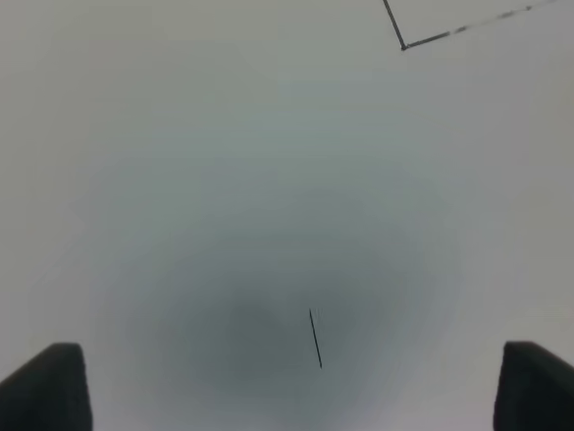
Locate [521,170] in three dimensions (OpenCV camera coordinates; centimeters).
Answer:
(15.8, -3.1, 40.7)

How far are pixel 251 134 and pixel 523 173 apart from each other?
0.616ft

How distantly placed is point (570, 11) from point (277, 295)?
0.944 ft

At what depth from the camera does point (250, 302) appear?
398mm

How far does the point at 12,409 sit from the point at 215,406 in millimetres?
308

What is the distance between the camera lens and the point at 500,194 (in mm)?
404

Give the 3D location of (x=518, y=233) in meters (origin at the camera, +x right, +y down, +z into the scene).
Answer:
(0.153, 0.012, 0.398)

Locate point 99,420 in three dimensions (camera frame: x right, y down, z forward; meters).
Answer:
(-0.121, 0.133, 0.387)

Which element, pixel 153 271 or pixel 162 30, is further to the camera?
pixel 162 30

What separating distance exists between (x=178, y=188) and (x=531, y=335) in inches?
9.99

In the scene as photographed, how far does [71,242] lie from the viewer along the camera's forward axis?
0.413 meters

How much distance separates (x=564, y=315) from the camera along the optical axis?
386 mm

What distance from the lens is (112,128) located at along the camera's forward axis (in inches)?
16.88

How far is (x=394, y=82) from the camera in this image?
424 millimetres

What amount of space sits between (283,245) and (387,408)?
124 millimetres

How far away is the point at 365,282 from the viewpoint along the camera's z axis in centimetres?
39.7

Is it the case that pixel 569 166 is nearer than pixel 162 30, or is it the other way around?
pixel 569 166

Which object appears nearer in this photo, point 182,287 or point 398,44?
point 182,287

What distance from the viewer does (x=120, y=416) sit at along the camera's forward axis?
387 millimetres

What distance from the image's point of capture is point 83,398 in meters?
0.117

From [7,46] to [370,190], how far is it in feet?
0.948
